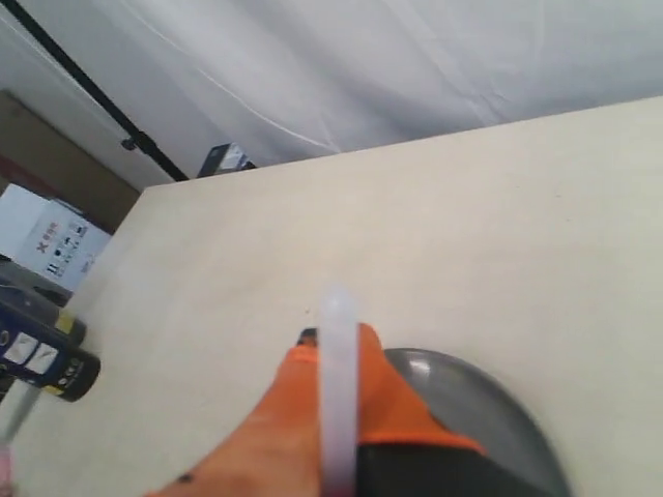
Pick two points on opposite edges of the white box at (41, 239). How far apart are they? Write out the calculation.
Physical span ~ 20.5 cm
Edges: (25, 267), (63, 204)
Apparent span = sqrt((63 - 25)**2 + (267 - 204)**2) = 74 px
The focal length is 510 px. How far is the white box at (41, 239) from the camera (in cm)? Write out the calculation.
Depth = focal length * physical span / apparent span = 510 * 20.5 / 74 = 141.3 cm
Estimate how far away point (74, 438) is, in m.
0.617
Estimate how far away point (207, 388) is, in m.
0.543
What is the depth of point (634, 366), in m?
0.337
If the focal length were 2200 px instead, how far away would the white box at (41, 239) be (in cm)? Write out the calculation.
Depth = focal length * physical span / apparent span = 2200 * 20.5 / 74 = 609.5 cm
